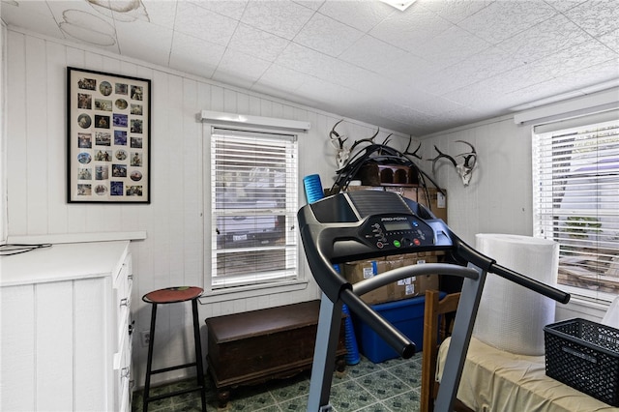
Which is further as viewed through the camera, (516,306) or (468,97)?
(468,97)

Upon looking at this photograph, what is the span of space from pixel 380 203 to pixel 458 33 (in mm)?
1289

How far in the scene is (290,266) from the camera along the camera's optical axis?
3180 millimetres

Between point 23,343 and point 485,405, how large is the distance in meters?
1.98

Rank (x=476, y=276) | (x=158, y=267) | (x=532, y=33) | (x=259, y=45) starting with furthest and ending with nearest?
(x=158, y=267) → (x=259, y=45) → (x=532, y=33) → (x=476, y=276)

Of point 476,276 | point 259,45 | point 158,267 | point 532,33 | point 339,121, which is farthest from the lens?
point 339,121

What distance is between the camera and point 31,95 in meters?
2.25

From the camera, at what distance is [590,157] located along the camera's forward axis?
2.52m

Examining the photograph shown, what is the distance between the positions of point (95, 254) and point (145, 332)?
1189 mm

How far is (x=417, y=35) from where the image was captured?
1840mm

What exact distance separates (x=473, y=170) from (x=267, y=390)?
9.25 ft

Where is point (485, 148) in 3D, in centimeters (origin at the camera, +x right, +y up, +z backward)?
(175, 57, -323)

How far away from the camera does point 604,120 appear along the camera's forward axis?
2.42 m

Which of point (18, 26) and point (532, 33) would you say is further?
point (18, 26)

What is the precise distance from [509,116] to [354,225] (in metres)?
2.75

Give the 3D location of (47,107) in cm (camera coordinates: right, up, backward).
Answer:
(-185, 70, -230)

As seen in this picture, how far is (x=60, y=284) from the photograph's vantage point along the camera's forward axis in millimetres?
1155

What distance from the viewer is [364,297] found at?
9.84ft

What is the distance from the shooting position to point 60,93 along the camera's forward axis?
2342mm

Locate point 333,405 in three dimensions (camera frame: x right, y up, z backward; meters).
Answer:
(0.17, -1.42, -2.30)

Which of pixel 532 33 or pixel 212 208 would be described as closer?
pixel 532 33

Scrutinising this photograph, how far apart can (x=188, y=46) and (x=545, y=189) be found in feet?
10.2

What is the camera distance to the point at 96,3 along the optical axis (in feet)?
6.01
